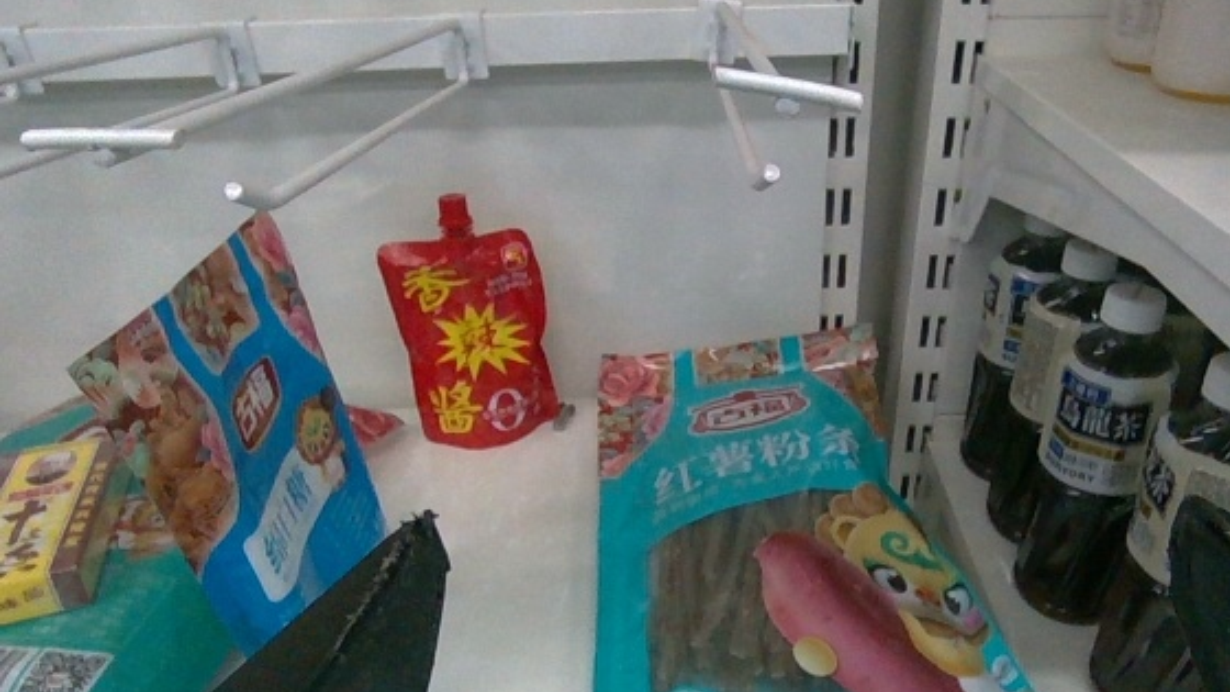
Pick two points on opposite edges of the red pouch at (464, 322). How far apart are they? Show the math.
True span ≈ 9.3 cm
Edge pixels: (403, 339), (543, 301)
Apparent span = √((543 - 403)² + (339 - 301)²) = 145 px
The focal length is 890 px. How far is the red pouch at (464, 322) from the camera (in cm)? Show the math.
Distance = focal length × true span / apparent span = 890 × 9.3 / 145 = 57.1 cm
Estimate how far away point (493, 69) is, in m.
0.540
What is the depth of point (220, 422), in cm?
32.8
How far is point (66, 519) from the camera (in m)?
0.421
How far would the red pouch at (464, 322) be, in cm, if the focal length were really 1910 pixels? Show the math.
Distance = focal length × true span / apparent span = 1910 × 9.3 / 145 = 122.5 cm
